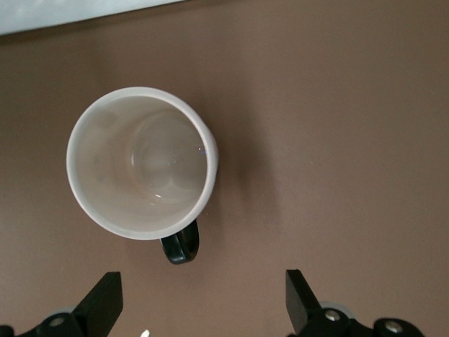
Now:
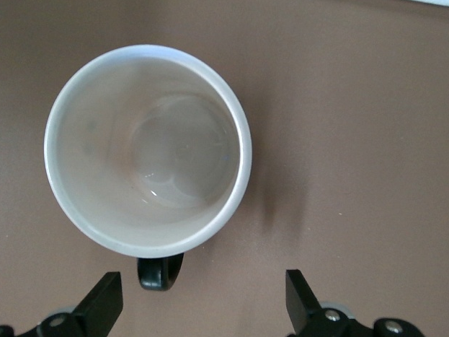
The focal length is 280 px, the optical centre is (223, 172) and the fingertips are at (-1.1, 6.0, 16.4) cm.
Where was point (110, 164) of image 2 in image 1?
[120, 184]
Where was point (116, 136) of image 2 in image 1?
[117, 162]
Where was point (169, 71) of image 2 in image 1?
[137, 102]
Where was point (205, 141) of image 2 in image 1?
[187, 144]
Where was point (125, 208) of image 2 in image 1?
[140, 210]
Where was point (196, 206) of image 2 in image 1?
[195, 196]
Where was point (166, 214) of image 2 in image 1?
[171, 208]
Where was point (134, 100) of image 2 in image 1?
[121, 131]
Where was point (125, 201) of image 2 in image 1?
[139, 206]
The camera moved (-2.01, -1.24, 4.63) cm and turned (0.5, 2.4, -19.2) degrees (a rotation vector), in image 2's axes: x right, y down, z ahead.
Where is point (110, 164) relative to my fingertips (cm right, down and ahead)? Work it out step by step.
In image 1: (120, 184)
Lens distortion: small
With the camera's turn undone = (120, 184) rotated by (-0.5, -2.4, 19.2) degrees = (108, 150)
Disparity in y = 150 - 164 = -14 px
Pixels from centre = 150 - 172 = -22 px
Depth = (focal length × move down - pixels from centre × move ahead) / disparity = (280 × (-1.24) - (-22) × 4.63) / (-14) = (-347.2 - (-101.86)) / (-14) = -245.34 / (-14) = 17.5 cm
Right of the camera = (x - centre x) × depth / focal length = (110 - 223) × 17.5 / 280 = -7.1 cm
Down from the camera = (y - centre y) × depth / focal length = (164 - 172) × 17.5 / 280 = -0.5 cm
Offset = (right, down, depth) - fingertips = (-7.1, -0.5, 17.5) - (-1.1, 6.0, 16.4) = (-6.0, -6.5, 1.1) cm
Between the fingers? no
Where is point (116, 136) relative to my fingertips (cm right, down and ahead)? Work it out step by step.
In image 1: (117, 162)
Lens distortion: small
With the camera's turn undone = (117, 162) rotated by (-0.5, -2.4, 19.2) degrees = (113, 127)
Disparity in y = 127 - 136 = -9 px, too small to triangulate
Depth by eye ≈ 18.6 cm
Right of the camera = (x - centre x) × depth / focal length = (116 - 223) × 18.6 / 280 = -7.1 cm
Down from the camera = (y - centre y) × depth / focal length = (136 - 172) × 18.6 / 280 = -2.4 cm
Offset = (right, down, depth) - fingertips = (-7.1, -2.4, 18.6) - (-1.1, 6.0, 16.4) = (-6.0, -8.4, 2.2) cm
Between the fingers? no
